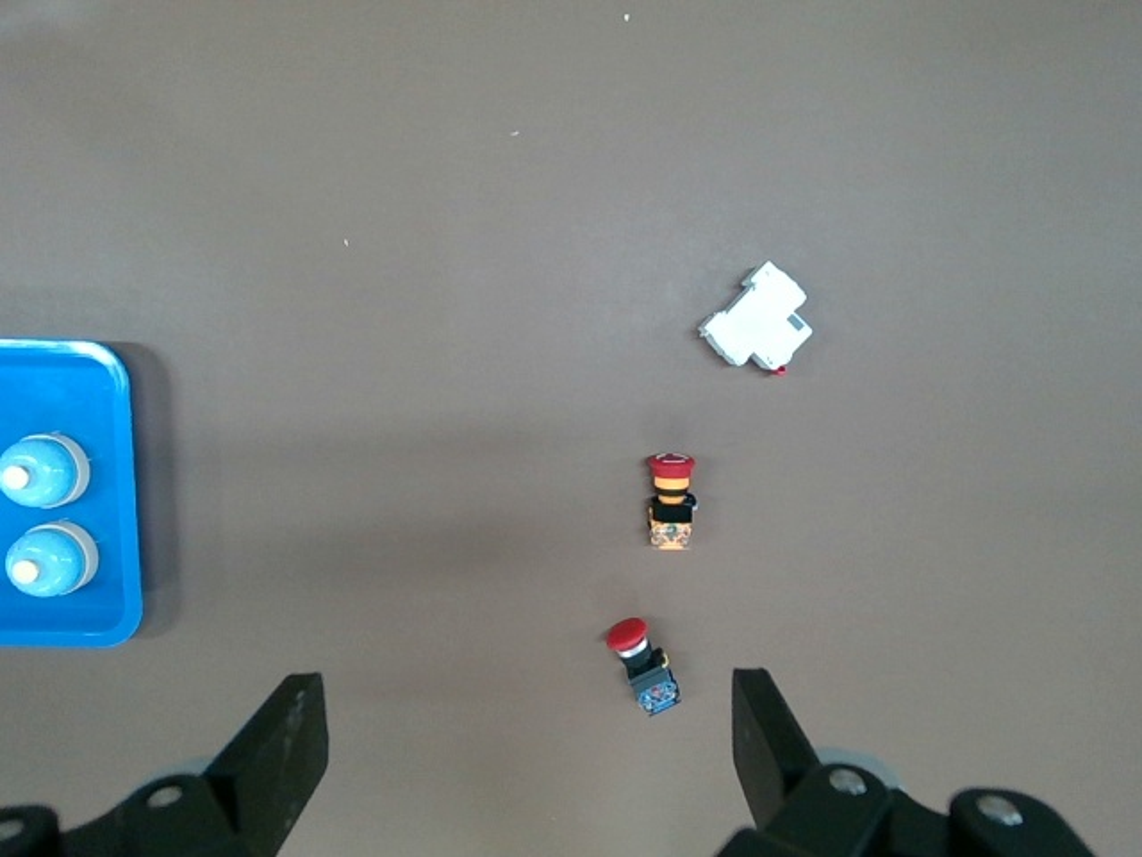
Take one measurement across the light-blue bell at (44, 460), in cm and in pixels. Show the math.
Actual size ≈ 6.1 cm
Edges: (44, 434), (44, 507)
Apparent size = 507 − 434 = 73 px
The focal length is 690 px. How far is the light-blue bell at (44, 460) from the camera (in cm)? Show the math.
Distance from the camera = focal length × actual size ÷ apparent size = 690 × 6.1 ÷ 73 = 57.7 cm
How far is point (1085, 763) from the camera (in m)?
0.630
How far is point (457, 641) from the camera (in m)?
0.621
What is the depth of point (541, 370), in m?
0.590
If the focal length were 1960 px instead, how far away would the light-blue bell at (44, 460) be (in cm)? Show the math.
Distance from the camera = focal length × actual size ÷ apparent size = 1960 × 6.1 ÷ 73 = 163.8 cm
